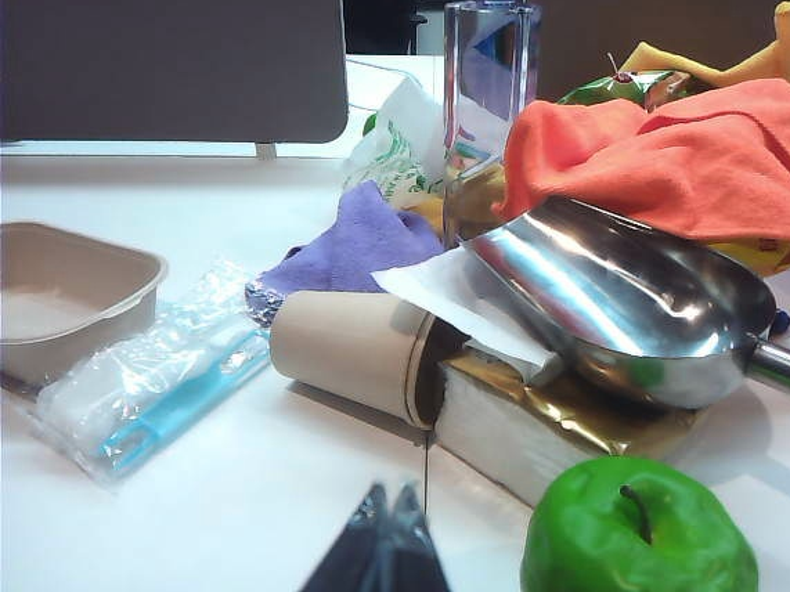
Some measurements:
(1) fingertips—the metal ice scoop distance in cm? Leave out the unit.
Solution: 24.4
